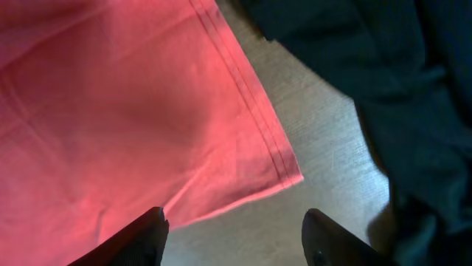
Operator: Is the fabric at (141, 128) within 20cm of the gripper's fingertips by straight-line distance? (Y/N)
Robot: Y
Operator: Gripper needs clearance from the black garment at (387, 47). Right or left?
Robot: left
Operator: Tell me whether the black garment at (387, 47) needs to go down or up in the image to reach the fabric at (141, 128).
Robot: down
